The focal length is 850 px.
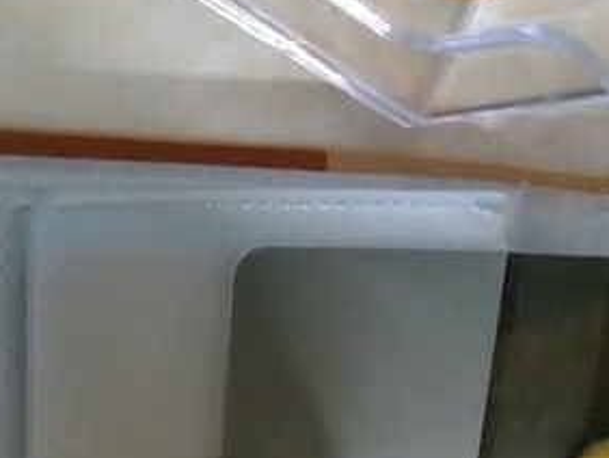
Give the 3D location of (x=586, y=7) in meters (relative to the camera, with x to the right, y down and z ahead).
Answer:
(0.038, -0.030, 0.118)

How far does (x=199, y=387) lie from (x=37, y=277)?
1.9 centimetres

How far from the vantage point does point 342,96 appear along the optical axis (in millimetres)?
101

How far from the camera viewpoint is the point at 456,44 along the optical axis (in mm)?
108

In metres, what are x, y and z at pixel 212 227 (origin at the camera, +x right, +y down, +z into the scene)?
(-0.008, 0.000, 0.079)

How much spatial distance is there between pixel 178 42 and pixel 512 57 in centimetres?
4.6

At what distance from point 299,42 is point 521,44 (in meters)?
0.03

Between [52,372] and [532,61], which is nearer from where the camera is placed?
[52,372]

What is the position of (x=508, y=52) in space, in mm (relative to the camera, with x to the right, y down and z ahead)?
(27, -23, 113)

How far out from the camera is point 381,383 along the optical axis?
0.09m

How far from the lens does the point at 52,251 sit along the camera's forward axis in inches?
2.85

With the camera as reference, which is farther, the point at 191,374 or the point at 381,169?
the point at 381,169

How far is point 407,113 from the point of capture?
0.11m

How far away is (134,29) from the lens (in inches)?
3.47

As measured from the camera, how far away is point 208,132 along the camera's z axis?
0.09 meters

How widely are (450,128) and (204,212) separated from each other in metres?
0.04

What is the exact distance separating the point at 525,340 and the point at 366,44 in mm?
40

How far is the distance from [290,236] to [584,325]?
1.84 inches

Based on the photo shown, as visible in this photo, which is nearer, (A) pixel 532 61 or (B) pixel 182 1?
(B) pixel 182 1

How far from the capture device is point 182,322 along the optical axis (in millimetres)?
79

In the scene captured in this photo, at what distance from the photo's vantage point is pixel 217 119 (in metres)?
0.09
